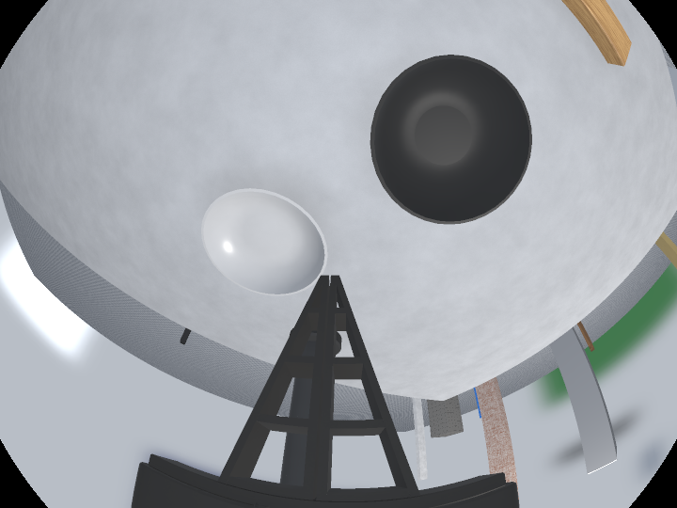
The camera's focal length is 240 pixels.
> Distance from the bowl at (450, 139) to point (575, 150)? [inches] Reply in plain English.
Point (575, 150) and the bowl at (450, 139) are 6.9 inches apart.
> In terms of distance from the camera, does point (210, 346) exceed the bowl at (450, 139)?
Yep.
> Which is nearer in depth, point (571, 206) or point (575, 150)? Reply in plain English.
The nearer to the camera, of point (571, 206) and point (575, 150), is point (575, 150).
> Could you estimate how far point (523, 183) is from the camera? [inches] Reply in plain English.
The distance from the camera to point (523, 183) is 7.9 inches.
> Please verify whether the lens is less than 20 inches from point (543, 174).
Yep.
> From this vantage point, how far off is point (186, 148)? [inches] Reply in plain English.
Point (186, 148) lies at roughly 7.7 inches from the camera.
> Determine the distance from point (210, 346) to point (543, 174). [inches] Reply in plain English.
The distance separating point (210, 346) and point (543, 174) is roughly 97.2 inches.
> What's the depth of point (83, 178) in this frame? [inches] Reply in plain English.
The distance between the lens and point (83, 178) is 8.0 inches.
